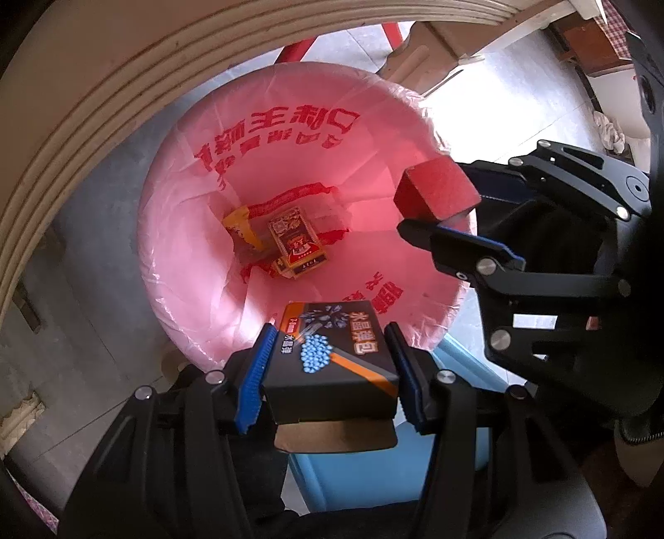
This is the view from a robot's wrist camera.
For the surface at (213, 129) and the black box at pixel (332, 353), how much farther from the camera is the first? It's 52 mm farther away.
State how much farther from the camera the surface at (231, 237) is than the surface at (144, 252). The surface at (231, 237) is farther by 174 mm.
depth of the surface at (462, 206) It's about 102 mm away.
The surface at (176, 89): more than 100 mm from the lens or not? no
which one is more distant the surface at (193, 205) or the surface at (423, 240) It's the surface at (193, 205).
